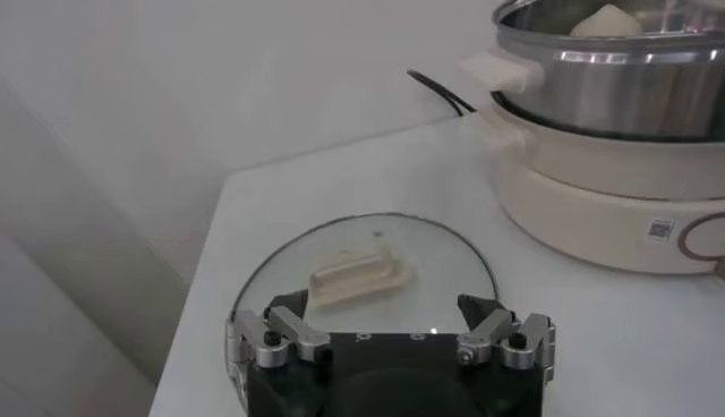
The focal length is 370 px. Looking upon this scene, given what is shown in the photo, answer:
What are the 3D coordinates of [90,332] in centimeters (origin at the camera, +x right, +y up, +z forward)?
(-44.9, -19.4, 61.0)

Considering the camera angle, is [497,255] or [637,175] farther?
[497,255]

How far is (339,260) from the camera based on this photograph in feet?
1.15

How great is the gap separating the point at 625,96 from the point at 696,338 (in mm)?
195

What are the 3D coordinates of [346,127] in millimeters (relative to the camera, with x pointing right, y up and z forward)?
(-29, 151, 648)

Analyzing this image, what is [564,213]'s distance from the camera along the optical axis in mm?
350

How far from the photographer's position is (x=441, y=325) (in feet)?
1.10

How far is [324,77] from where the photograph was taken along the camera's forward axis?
0.60 meters

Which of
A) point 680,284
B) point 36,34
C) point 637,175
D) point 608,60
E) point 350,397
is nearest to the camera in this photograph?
point 350,397

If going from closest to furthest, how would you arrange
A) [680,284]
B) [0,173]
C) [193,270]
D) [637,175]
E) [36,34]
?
[637,175]
[680,284]
[36,34]
[0,173]
[193,270]

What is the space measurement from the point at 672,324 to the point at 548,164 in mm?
162

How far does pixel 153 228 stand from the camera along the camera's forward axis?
679 millimetres

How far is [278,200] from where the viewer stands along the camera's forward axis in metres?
0.56

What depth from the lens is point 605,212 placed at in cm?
32.2

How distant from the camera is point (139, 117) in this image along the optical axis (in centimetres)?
57.6

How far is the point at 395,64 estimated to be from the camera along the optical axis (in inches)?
23.79

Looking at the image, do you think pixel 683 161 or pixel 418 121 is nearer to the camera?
pixel 683 161

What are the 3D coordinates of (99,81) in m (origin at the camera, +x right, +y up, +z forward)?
(-0.384, 0.194, 0.539)

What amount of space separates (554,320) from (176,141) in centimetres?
58.9

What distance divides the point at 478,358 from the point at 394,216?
1.082 feet

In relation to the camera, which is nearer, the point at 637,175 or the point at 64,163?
the point at 637,175

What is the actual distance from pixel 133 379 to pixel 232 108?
527 mm
